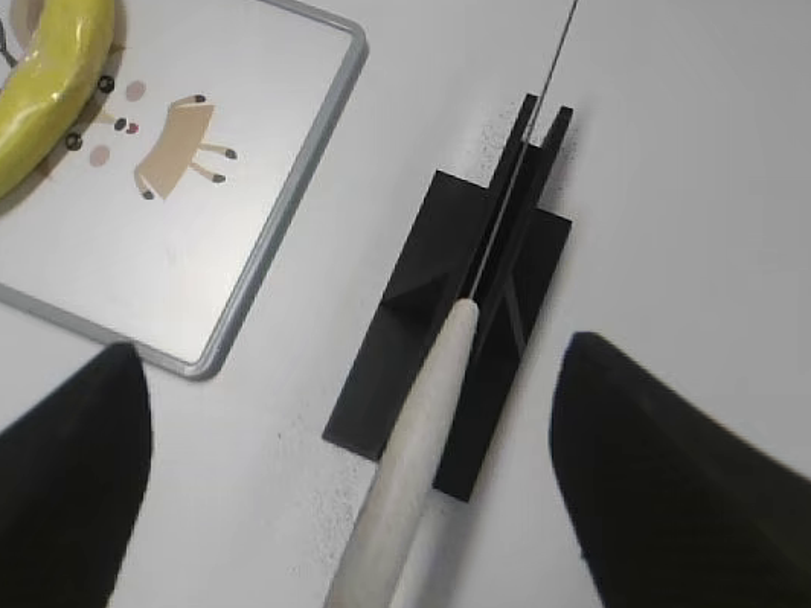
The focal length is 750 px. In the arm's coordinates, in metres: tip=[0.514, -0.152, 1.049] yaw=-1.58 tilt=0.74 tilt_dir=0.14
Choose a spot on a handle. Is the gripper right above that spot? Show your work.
Handle: at (369, 569)
Spot straight below the gripper: (400, 440)
Error right in the image ≈ -0.010 m
Error up in the image ≈ -0.037 m
Image right, in the arm's axes = (cos(yaw), sin(yaw)) = (cos(-1.58), sin(-1.58)) = (-0.009, -1.000)
Image up, in the arm's axes = (-sin(yaw), cos(yaw)) = (1.000, -0.009)
Move = error right × image right + error up × image up = -0.010 × (-0.009, -1.000) + (-0.037) × (1.000, -0.009) = (-0.037, 0.010) m
Goal = tip + move = (0.514, -0.152) + (-0.037, 0.010) = (0.477, -0.142) m
Length of the move = √((-0.037)² + 0.010²) = 0.038 m
Lined up (within 0.02 m)? 0.038 ≥ 0.02, so no
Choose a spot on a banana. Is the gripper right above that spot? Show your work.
Banana: at (44, 96)
Spot straight below the gripper: (400, 440)
Error right in the image ≈ -0.185 m
Error up in the image ≈ 0.180 m
Image right, in the arm's axes = (cos(yaw), sin(yaw)) = (cos(-1.58), sin(-1.58)) = (-0.009, -1.000)
Image up, in the arm's axes = (-sin(yaw), cos(yaw)) = (1.000, -0.009)
Move = error right × image right + error up × image up = -0.185 × (-0.009, -1.000) + 0.180 × (1.000, -0.009) = (0.182, 0.183) m
Goal = tip + move = (0.514, -0.152) + (0.182, 0.183) = (0.696, 0.031) m
Length of the move = √(0.182² + 0.183²) = 0.258 m
Lined up (within 0.02 m)? 0.258 ≥ 0.02, so no
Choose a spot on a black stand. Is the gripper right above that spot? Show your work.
Black stand: at (508, 319)
Spot straight below the gripper: (400, 440)
Error right in the image ≈ 0.043 m
Error up in the image ≈ 0.051 m
Image right, in the arm's axes = (cos(yaw), sin(yaw)) = (cos(-1.58), sin(-1.58)) = (-0.009, -1.000)
Image up, in the arm's axes = (-sin(yaw), cos(yaw)) = (1.000, -0.009)
Move = error right × image right + error up × image up = 0.043 × (-0.009, -1.000) + 0.051 × (1.000, -0.009) = (0.051, -0.043) m
Goal = tip + move = (0.514, -0.152) + (0.051, -0.043) = (0.565, -0.195) m
Length of the move = √(0.051² + (-0.043)²) = 0.067 m
Lined up (within 0.02 m)? 0.067 ≥ 0.02, so no
